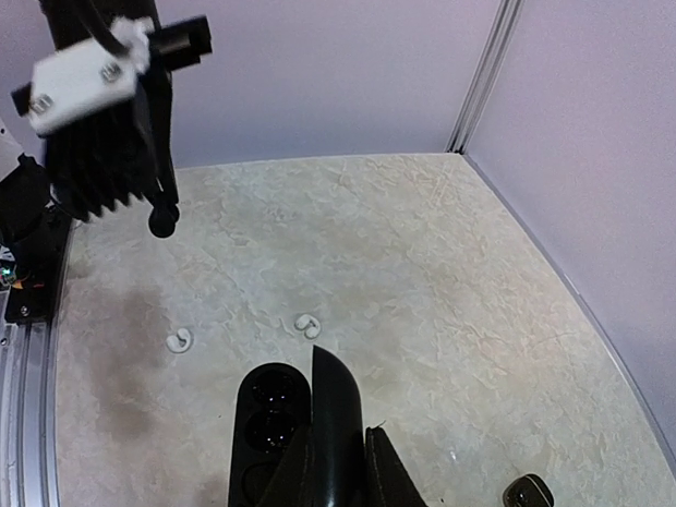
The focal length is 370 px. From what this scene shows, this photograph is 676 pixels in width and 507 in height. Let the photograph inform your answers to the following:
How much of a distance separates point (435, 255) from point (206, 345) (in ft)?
1.07

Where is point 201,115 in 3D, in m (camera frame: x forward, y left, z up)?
(0.551, 0.223, 0.225)

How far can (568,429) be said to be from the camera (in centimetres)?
35.6

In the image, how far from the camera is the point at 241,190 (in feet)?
1.76

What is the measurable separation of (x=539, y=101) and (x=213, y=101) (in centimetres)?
55.4

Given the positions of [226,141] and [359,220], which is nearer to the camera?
[359,220]

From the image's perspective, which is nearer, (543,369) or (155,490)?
(155,490)

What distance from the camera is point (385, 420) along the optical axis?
1.134 ft

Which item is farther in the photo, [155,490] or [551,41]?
[551,41]

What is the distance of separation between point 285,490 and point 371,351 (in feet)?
1.12

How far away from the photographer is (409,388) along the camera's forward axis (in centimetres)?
37.3

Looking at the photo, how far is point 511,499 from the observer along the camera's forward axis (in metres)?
0.29

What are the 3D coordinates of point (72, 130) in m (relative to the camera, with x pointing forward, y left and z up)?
(0.092, 0.083, 0.039)

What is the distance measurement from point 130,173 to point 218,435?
28.7 cm

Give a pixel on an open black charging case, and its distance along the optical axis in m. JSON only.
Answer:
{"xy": [266, 422], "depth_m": 0.105}

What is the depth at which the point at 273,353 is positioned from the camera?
14.77 inches

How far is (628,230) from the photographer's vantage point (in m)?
0.43

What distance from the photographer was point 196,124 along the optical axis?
0.56 metres
